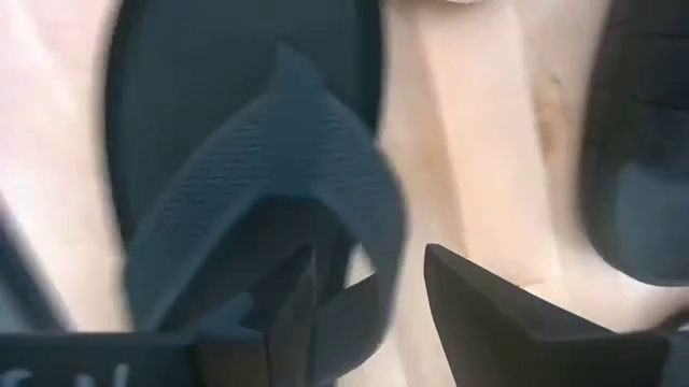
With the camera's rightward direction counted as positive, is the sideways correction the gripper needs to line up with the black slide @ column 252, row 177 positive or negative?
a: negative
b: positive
a
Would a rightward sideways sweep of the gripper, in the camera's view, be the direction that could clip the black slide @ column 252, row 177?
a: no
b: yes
a
